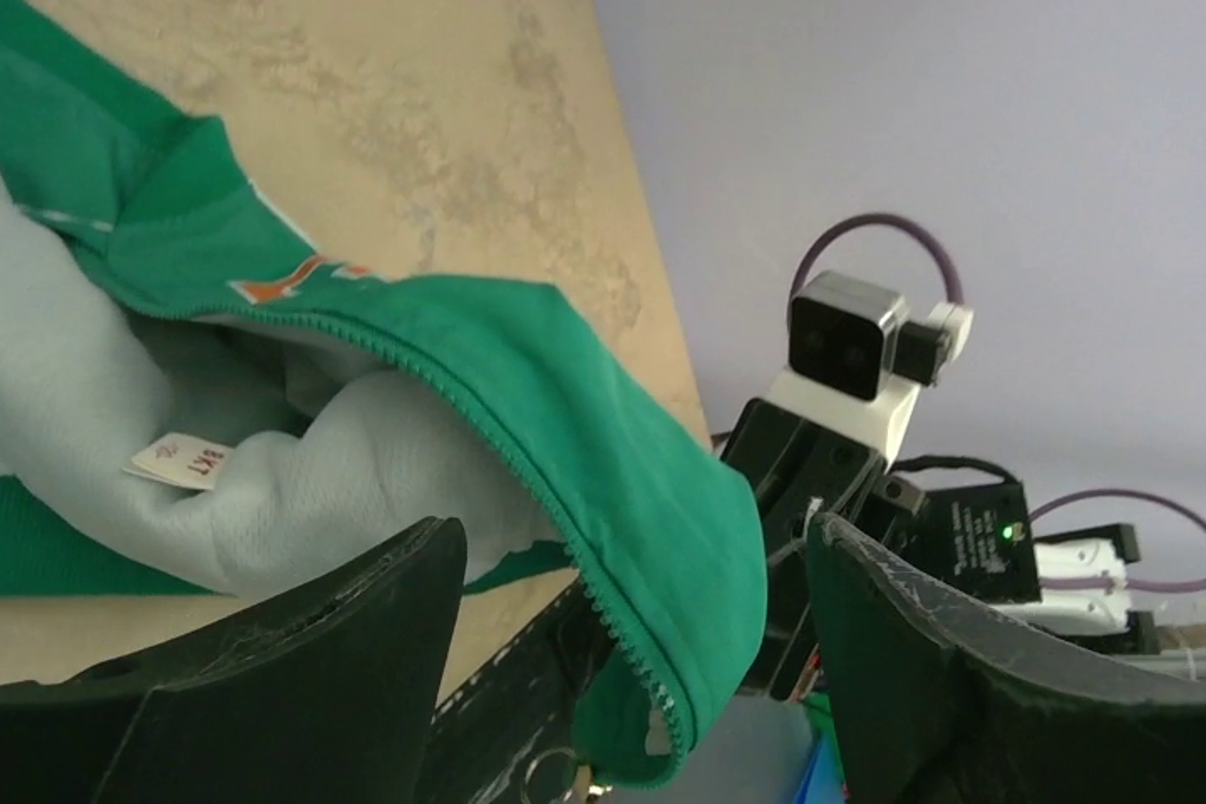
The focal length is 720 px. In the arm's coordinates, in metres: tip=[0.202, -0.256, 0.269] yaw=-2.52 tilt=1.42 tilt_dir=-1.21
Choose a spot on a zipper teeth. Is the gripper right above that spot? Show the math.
Zipper teeth: at (627, 645)
Spot straight below the gripper: (42, 621)
Gap right in the picture ~ 0.020 m
Gap up in the picture ~ -0.020 m
Picture right, in the arm's axes = (cos(yaw), sin(yaw)) = (cos(-2.52), sin(-2.52)) = (-0.813, -0.582)
Picture up, in the arm's axes = (-sin(yaw), cos(yaw)) = (0.582, -0.813)
Move = gap right * picture right + gap up * picture up = 0.020 * (-0.813, -0.582) + (-0.020) * (0.582, -0.813) = (-0.028, 0.005) m
Target = tip + move = (0.202, -0.256) + (-0.028, 0.005) = (0.174, -0.251) m
Length of the move = sqrt((-0.028)**2 + 0.005**2) = 0.028 m
Lined up (within 0.02 m)? 0.028 >= 0.02, so no
